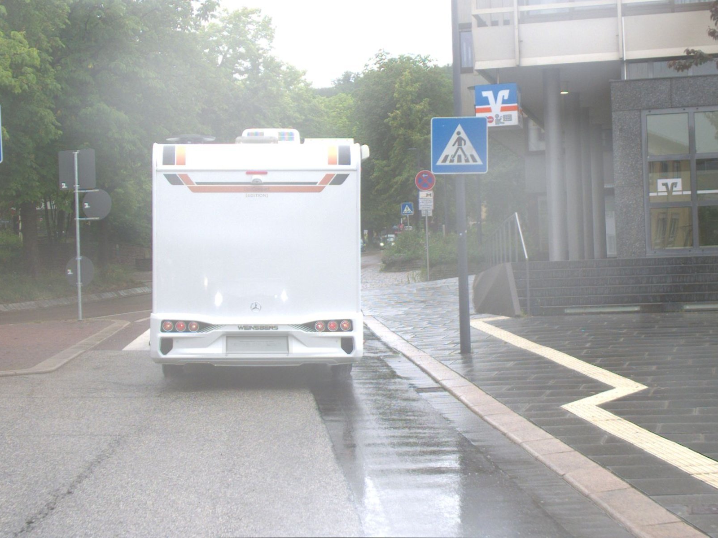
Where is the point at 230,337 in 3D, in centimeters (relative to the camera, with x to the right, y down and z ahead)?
(-132, 70, 1579)

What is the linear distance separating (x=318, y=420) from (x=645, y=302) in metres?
14.0

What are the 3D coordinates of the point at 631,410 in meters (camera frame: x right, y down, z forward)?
(2.41, 1.24, 13.64)

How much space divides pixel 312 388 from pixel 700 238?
60.1ft

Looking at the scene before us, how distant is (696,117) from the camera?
32.9m

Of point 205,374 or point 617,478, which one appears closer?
point 617,478

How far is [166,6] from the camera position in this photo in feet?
136

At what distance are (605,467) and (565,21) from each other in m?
29.1

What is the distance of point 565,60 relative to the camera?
3750 centimetres

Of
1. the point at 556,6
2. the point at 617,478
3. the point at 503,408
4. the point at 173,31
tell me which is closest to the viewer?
the point at 617,478

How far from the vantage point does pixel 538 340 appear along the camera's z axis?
71.6ft

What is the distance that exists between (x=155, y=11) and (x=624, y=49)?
1419 cm

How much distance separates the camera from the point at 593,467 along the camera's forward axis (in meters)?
10.4

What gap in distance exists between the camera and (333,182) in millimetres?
15882

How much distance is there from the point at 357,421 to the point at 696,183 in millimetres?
18662

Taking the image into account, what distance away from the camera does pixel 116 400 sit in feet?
50.5

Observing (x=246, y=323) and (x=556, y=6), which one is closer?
(x=246, y=323)

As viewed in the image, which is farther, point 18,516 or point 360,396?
point 360,396

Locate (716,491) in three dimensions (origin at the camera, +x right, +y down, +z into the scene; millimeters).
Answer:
(2142, 1322, 9245)

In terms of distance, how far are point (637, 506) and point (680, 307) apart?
692 inches

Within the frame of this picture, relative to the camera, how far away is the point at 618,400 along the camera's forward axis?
559 inches

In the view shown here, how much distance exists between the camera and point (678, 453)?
35.0 ft

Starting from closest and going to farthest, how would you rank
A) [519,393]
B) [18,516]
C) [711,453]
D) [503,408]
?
[18,516], [711,453], [503,408], [519,393]
